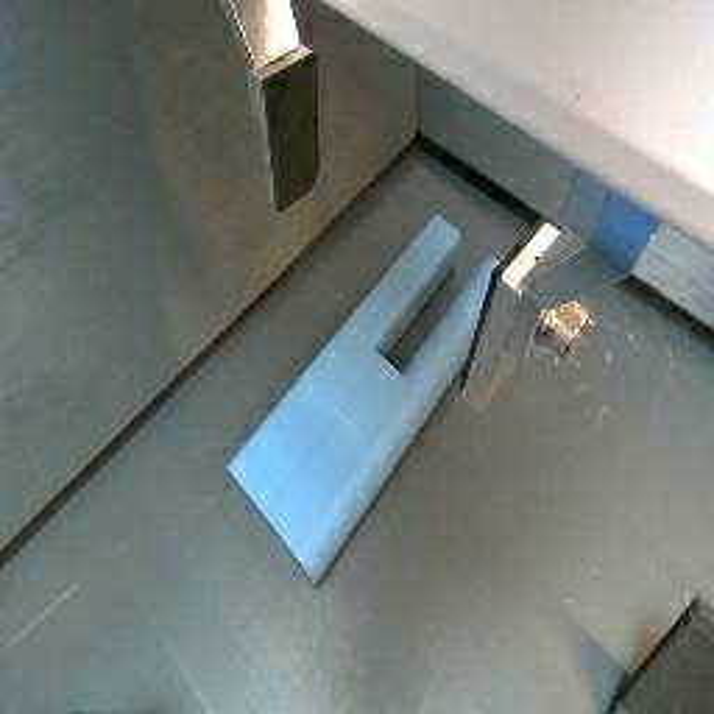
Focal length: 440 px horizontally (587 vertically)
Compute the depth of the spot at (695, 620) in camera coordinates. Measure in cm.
14.1 cm
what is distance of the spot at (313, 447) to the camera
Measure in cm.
18.6 cm
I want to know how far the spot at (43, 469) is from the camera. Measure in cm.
18.8 cm
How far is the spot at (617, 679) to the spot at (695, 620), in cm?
3.8 cm
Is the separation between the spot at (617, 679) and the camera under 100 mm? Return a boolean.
False
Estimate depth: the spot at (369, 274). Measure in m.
0.251 m
